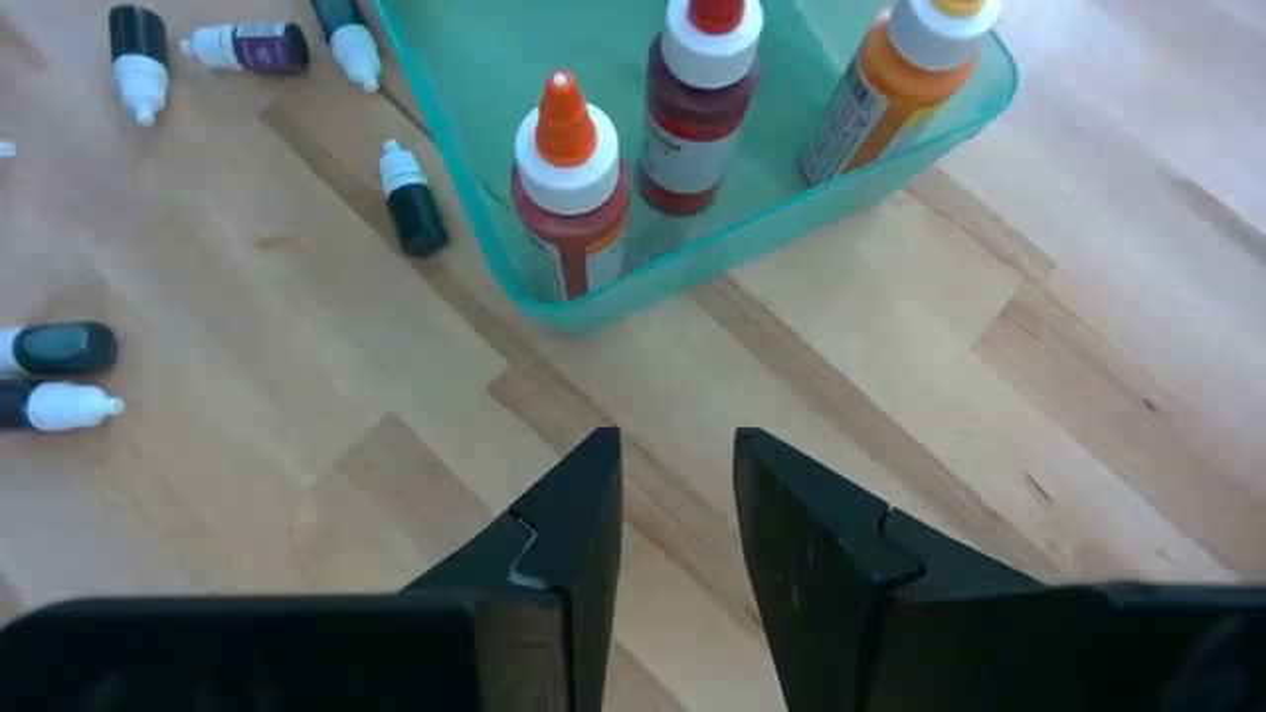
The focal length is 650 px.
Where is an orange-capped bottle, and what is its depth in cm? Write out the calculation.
Pixel: (912, 66)
Opposite edges: (853, 62), (937, 110)
Span in pixels = √((937 - 853)² + (110 - 62)²) = 97 px
Real span ≈ 3.1 cm
Distance from the camera = focal length · real span / span in pixels = 650 · 3.1 / 97 = 20.8 cm
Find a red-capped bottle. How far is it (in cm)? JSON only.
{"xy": [701, 68], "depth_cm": 18.0}
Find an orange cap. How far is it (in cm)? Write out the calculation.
Pixel: (564, 127)
Opposite edges: (539, 117), (590, 117)
Span in pixels = 590 - 539 = 51 px
Real span ≈ 1.2 cm
Distance from the camera = focal length · real span / span in pixels = 650 · 1.2 / 51 = 15.3 cm
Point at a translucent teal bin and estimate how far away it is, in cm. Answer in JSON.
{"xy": [481, 50], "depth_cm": 28.1}
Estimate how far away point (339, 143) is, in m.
0.269
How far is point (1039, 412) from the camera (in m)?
0.253
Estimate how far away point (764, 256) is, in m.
0.264
